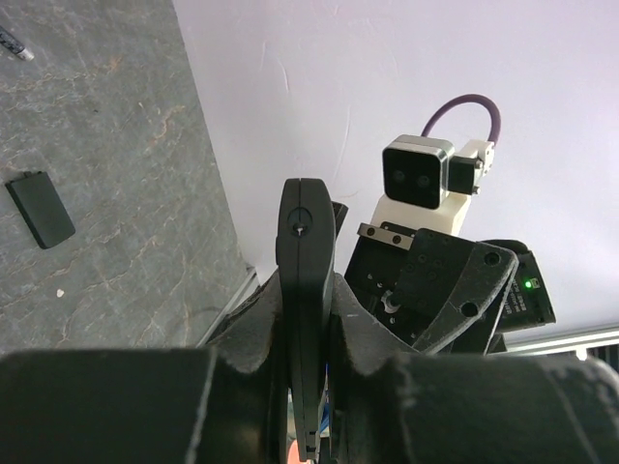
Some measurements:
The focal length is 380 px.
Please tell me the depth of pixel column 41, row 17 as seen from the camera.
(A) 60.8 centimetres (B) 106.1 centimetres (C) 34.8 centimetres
(C) 34.8 centimetres
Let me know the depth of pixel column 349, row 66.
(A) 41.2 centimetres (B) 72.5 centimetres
(B) 72.5 centimetres
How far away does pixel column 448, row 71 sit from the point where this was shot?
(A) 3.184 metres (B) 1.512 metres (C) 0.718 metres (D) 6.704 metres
(C) 0.718 metres
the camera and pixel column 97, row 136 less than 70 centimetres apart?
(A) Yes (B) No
(A) Yes
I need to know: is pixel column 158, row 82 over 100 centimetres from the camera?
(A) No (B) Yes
(A) No
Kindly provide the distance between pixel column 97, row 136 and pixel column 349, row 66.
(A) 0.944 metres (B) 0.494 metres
(B) 0.494 metres
